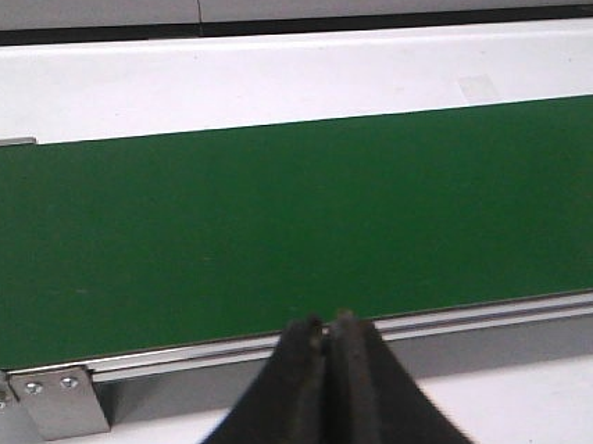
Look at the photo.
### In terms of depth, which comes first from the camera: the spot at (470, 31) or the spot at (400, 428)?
The spot at (400, 428).

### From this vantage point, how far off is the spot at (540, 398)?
38.1 centimeters.

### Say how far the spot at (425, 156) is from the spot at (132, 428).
22.5 centimeters.

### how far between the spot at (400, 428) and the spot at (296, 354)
2.6 centimeters.

